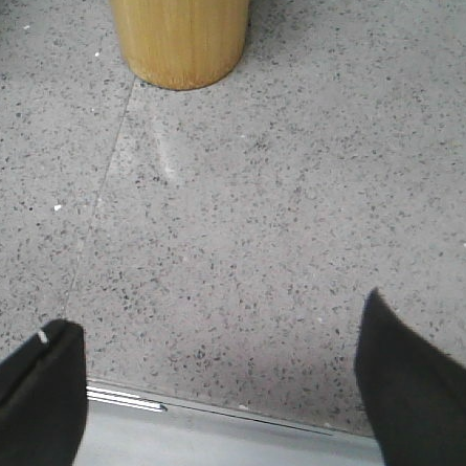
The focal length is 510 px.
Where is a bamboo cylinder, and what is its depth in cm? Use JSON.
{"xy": [180, 21], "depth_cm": 26.7}
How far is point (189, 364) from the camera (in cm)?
25.0
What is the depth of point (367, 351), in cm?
10.8
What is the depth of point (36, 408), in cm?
8.9
